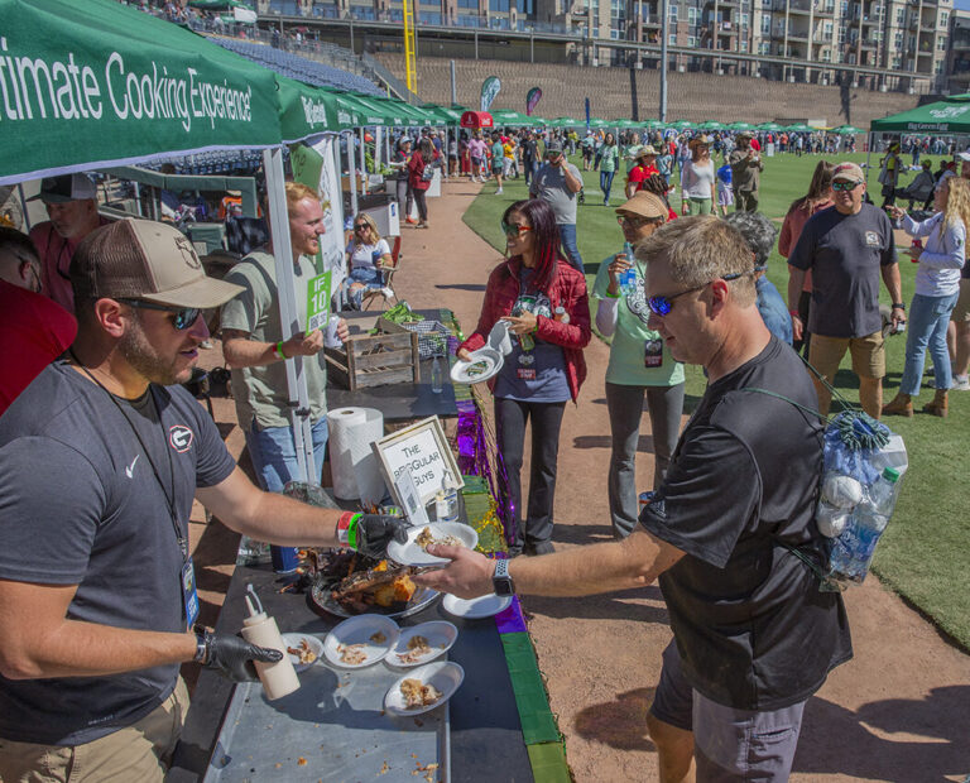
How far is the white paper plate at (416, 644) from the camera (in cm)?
253.7
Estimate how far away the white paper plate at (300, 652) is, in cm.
247.8
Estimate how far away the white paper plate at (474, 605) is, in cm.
274.8
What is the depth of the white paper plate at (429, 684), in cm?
229.9
